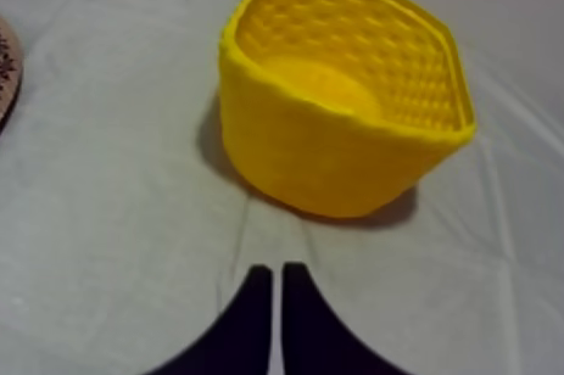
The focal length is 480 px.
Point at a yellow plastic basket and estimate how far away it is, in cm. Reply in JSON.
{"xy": [323, 136], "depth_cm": 27.5}
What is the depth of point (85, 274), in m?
0.260
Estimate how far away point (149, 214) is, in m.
0.303
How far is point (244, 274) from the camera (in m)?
0.294
